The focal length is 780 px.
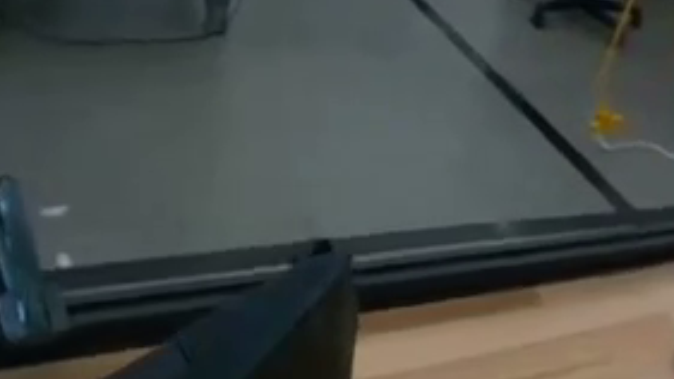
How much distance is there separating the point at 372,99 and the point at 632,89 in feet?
3.796

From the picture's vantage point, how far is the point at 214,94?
244.3 centimetres

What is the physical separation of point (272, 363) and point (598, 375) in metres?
0.357

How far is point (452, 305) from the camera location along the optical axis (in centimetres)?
42.5

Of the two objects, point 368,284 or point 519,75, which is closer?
point 368,284

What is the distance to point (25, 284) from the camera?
35.2 cm

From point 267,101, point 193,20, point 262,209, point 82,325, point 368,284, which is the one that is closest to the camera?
point 82,325

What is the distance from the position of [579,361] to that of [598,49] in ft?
10.527

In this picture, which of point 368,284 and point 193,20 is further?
point 193,20

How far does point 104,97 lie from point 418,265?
2.041 meters

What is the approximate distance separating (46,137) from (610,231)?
1.861 m

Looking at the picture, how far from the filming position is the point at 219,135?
2.244 meters

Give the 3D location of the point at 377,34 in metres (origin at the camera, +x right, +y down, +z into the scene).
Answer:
(0.167, -0.604, 3.044)

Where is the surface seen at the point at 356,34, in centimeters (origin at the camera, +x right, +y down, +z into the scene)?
(8.3, -59.5, 301.3)

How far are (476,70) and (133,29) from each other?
120.5cm

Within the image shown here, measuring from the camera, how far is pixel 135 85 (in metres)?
2.411

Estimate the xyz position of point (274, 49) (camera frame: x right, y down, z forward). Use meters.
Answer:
(-0.203, -0.490, 2.780)

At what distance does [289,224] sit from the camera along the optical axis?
193.6 centimetres

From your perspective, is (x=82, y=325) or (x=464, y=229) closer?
(x=82, y=325)

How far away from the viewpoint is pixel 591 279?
46.0 centimetres

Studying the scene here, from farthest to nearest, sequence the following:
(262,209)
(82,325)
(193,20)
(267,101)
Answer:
1. (193,20)
2. (267,101)
3. (262,209)
4. (82,325)

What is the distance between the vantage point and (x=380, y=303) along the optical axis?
0.413 m

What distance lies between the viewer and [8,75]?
235.6 cm
